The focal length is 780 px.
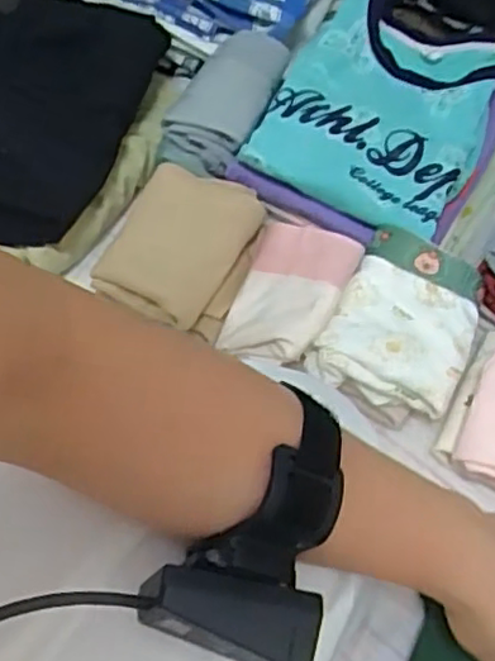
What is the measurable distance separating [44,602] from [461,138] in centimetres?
43.0

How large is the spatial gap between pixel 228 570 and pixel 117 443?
68 mm

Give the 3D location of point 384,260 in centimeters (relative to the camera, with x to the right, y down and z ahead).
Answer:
(9.0, -4.6, 51.2)

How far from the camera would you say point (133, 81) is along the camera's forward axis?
570 mm

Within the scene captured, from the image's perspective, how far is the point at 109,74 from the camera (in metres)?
0.574

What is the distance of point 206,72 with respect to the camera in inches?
24.21

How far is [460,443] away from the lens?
1.492 feet

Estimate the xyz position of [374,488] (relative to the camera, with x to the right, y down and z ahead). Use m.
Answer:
(0.055, 0.068, 0.337)

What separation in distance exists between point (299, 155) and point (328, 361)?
0.154 metres

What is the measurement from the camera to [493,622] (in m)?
0.349

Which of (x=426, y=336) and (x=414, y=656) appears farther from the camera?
(x=426, y=336)

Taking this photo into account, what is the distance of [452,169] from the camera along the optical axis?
0.550 metres

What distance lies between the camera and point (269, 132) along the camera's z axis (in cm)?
56.2

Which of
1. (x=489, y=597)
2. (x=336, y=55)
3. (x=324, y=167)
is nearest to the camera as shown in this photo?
(x=489, y=597)

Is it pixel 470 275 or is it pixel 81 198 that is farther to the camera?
pixel 81 198

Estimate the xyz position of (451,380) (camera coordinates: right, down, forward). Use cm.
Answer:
(12.4, 3.0, 47.3)

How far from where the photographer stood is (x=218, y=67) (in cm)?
61.2

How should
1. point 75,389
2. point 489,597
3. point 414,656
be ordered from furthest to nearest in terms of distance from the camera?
point 414,656
point 489,597
point 75,389

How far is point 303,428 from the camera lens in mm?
328

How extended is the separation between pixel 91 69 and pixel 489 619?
454 millimetres

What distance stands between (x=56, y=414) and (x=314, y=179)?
1.013ft
